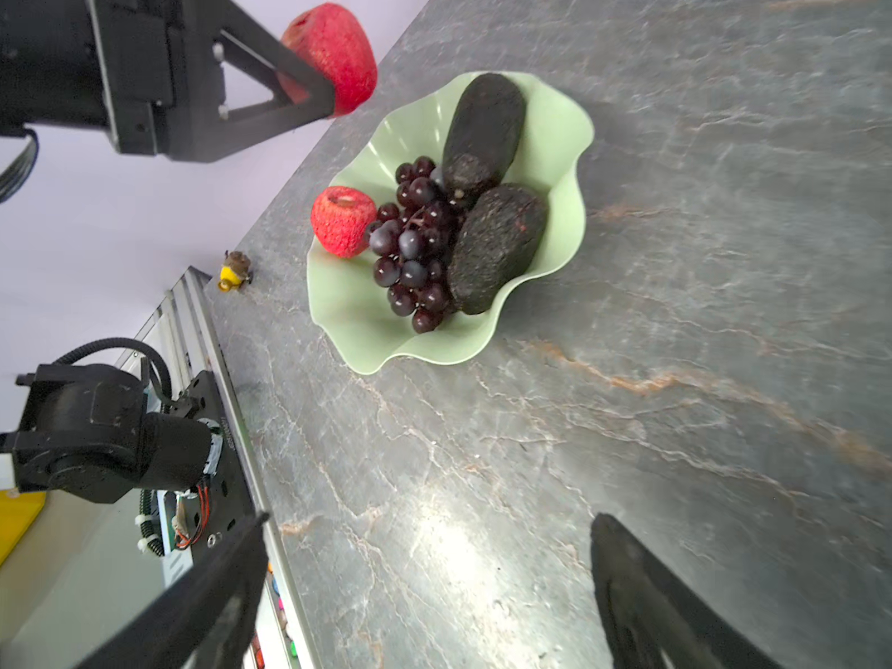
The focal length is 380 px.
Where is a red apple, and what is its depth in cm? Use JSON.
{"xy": [342, 221], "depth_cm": 28.7}
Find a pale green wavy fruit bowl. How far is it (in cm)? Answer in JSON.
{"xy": [558, 121], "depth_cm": 24.0}
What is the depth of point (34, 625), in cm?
44.0
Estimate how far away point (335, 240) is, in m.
0.295
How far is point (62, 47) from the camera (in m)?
0.143
